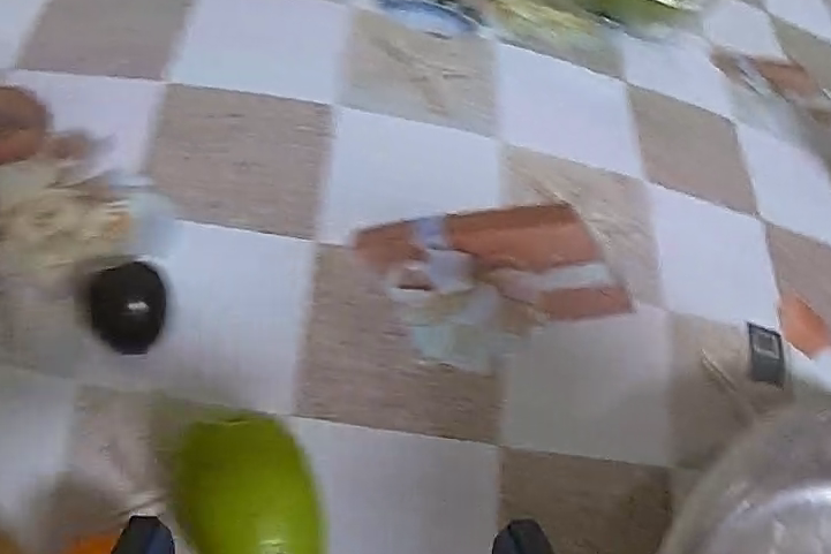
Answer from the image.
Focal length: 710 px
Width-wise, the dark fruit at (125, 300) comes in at 1.0in.
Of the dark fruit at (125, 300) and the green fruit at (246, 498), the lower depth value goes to the green fruit.
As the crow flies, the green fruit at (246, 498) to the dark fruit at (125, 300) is 2.7in.
